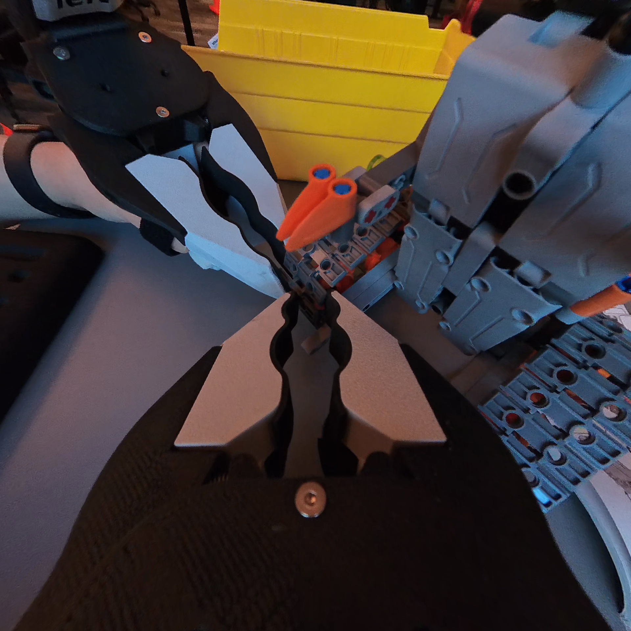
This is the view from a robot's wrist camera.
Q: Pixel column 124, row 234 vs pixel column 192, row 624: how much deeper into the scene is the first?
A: Pixel column 124, row 234 sits 19.3 cm further back.
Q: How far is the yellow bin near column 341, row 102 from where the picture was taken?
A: 22.3 cm or so.
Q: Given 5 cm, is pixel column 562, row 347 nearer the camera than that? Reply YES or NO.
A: NO.
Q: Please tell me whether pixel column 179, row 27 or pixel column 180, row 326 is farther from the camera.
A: Pixel column 179, row 27 is the more distant one.
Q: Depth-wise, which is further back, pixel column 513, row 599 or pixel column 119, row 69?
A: Pixel column 119, row 69, I'd say.
